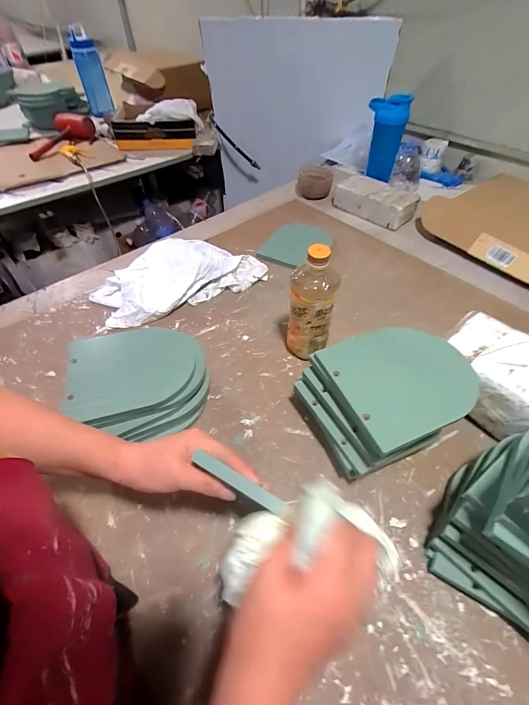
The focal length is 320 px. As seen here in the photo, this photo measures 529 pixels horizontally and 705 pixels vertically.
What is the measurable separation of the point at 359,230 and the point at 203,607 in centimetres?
85.6

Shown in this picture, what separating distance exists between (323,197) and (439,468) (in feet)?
2.63

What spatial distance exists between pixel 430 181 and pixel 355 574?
3.768 ft

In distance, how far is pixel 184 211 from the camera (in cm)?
183.6

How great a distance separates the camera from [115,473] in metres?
0.31

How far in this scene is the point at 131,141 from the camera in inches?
52.00

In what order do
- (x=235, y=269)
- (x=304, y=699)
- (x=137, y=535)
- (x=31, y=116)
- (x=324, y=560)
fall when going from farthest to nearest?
(x=31, y=116) > (x=235, y=269) > (x=137, y=535) > (x=304, y=699) > (x=324, y=560)

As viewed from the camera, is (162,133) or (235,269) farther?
(162,133)

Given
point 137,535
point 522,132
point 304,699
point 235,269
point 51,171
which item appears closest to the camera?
point 304,699

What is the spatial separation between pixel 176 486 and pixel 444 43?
128.8cm

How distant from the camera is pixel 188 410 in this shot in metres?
0.46

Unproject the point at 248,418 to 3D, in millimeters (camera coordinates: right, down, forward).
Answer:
(-24, 101, 491)

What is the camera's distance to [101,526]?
1.288ft

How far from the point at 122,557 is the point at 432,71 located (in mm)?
1356

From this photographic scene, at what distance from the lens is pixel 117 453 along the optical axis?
312 mm

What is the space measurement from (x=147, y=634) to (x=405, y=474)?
35.5cm

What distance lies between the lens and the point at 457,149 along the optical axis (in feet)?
3.29

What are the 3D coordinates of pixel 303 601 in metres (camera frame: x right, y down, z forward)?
(0.025, 0.158, 0.204)

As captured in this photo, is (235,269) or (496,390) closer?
(496,390)

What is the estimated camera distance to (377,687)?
0.31 meters

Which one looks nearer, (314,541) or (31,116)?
(314,541)

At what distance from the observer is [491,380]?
16.73 inches

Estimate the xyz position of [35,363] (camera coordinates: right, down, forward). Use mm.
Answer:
(-400, 19, 559)
